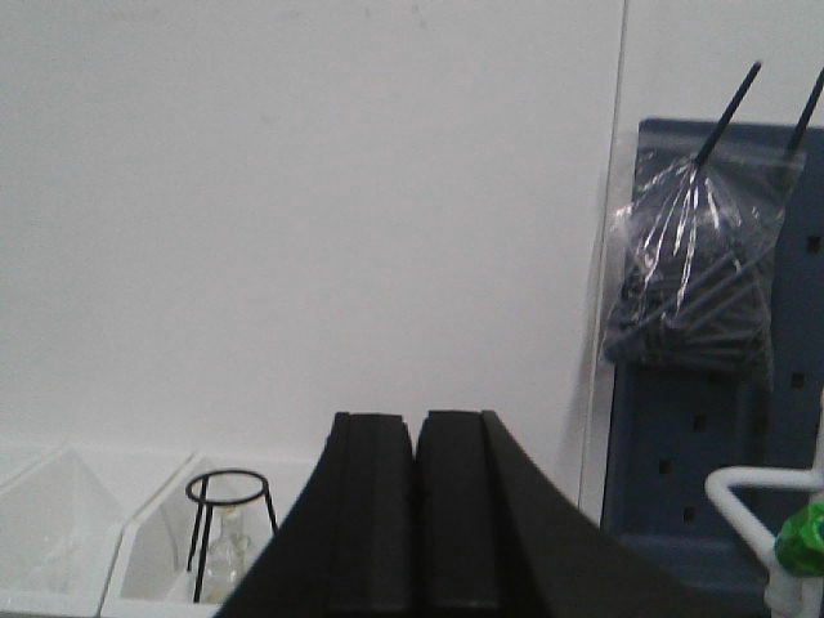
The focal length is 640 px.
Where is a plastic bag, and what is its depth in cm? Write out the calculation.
Pixel: (699, 228)
Edge pixels: (682, 365), (714, 153)
Size in the image = sqrt((714 - 682)^2 + (365 - 153)^2) = 214 px
Physical size: about 23.1 cm
Distance = focal length * physical size / size in the image = 640 * 23.1 / 214 = 69.1 cm
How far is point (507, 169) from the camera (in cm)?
73.3
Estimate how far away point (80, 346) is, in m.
0.766
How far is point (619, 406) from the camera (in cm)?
73.4
